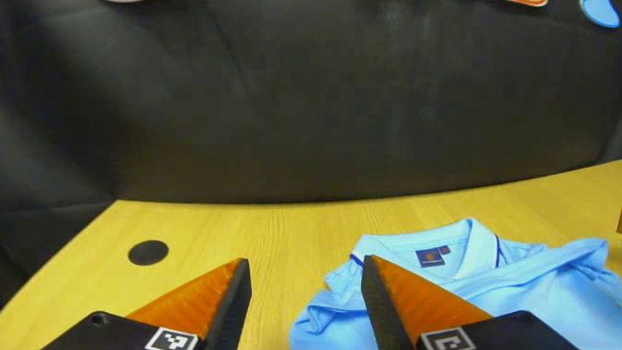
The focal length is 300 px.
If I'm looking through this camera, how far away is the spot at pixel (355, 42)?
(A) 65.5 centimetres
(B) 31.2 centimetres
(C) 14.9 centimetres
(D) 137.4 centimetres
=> B
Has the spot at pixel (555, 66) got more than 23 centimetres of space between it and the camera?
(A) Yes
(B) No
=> A
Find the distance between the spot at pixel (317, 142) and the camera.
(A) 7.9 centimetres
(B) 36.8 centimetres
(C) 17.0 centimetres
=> B
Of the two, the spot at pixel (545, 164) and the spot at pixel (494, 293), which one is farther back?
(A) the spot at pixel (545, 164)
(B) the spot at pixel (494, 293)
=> A
